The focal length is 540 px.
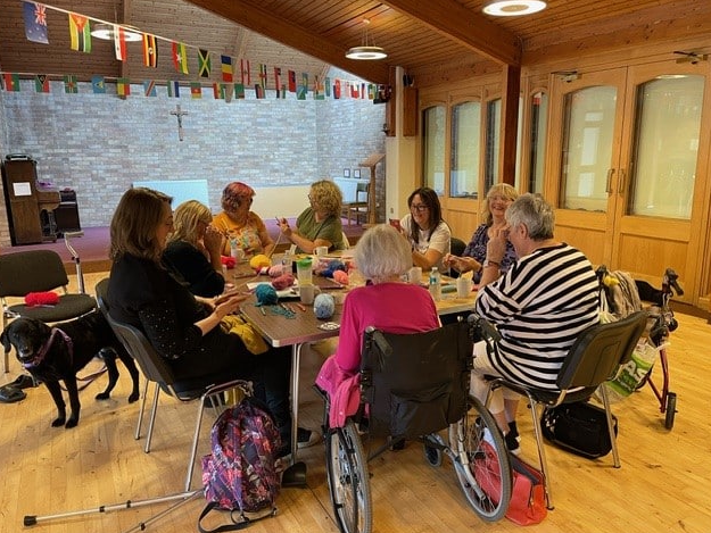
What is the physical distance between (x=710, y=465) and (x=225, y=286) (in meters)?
2.38

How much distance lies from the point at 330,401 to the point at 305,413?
1031 mm

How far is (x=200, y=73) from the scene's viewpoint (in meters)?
6.25

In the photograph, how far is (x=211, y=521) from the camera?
1.99m

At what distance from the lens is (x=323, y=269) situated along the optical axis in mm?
2913

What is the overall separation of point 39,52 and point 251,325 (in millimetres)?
7977

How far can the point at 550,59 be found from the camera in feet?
18.5

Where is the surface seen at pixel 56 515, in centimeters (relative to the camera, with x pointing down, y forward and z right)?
(93, 201, -112)

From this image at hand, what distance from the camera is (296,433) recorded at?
2.24m

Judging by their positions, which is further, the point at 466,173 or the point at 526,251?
the point at 466,173

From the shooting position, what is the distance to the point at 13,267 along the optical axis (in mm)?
3408

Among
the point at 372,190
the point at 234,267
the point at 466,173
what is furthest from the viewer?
the point at 372,190

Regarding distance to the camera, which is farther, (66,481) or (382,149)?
(382,149)

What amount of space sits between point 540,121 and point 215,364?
506 cm

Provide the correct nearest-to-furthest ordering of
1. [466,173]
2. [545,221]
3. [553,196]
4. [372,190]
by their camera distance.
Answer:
[545,221]
[553,196]
[466,173]
[372,190]

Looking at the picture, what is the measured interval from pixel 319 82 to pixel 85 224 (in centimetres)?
497

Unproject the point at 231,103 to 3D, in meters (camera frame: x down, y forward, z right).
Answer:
(-3.07, 10.10, -2.34)

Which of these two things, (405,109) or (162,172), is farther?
(162,172)

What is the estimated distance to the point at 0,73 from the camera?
7.74m

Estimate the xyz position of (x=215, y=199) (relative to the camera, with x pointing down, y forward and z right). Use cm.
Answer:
(-129, 1030, -268)

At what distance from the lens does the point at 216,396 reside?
95.8 inches

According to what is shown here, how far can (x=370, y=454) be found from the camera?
7.68 feet

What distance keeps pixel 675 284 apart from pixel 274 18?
573cm
